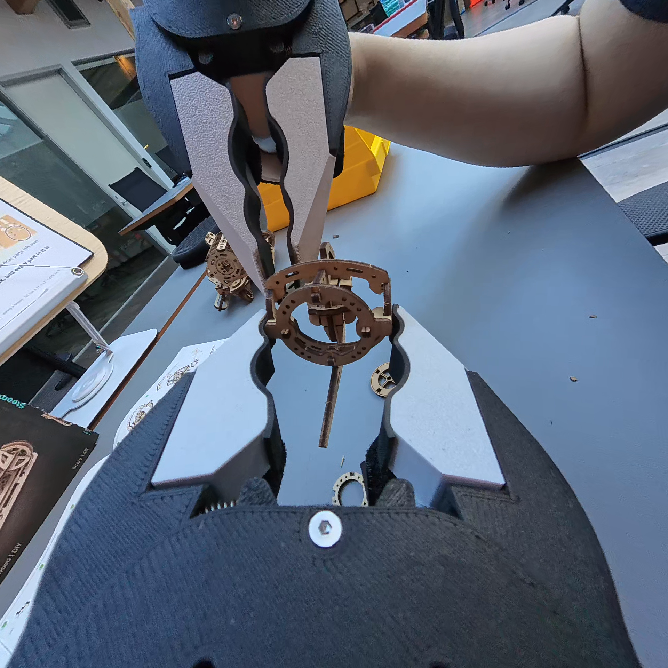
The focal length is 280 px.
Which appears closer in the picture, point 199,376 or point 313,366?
point 199,376

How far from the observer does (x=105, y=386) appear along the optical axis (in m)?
0.44

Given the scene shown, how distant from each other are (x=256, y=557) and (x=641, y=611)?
0.15 metres

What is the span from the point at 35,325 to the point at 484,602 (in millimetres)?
505

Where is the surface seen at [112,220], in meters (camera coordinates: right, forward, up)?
(-3.134, 3.973, 1.610)

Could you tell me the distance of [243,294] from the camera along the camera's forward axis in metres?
0.39

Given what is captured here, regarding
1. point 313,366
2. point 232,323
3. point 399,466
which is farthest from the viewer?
point 232,323

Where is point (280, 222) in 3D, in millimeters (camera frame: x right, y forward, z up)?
(-100, 520, 206)

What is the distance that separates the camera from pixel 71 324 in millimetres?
3994

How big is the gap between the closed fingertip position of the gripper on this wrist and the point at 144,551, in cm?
12.0

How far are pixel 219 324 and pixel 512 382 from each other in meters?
0.36

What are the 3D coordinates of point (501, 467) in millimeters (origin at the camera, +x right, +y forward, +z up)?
(38, 64, -30)

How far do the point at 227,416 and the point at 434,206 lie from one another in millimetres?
349

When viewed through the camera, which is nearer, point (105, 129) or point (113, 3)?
point (113, 3)

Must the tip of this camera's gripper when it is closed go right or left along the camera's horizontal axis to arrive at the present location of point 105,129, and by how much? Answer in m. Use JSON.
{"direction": "left", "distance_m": 3.338}

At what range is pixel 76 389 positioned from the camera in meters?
0.46

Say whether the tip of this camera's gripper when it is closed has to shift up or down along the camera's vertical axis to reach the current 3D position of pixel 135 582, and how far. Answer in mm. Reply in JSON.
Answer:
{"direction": "down", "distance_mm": 54}

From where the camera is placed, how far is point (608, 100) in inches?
8.62

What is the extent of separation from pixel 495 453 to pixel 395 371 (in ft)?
0.15

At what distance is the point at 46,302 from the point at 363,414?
42.0 cm

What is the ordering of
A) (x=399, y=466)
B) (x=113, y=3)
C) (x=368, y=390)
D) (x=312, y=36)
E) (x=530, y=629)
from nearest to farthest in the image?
(x=530, y=629) < (x=399, y=466) < (x=312, y=36) < (x=368, y=390) < (x=113, y=3)

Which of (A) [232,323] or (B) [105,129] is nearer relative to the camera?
(A) [232,323]

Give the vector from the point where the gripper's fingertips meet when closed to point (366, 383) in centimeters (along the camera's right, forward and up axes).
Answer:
(2.6, 6.8, -5.3)

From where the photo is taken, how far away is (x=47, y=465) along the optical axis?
305 mm

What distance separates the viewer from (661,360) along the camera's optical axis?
5.70 inches

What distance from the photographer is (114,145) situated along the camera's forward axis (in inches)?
163.82

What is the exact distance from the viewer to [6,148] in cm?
313.7
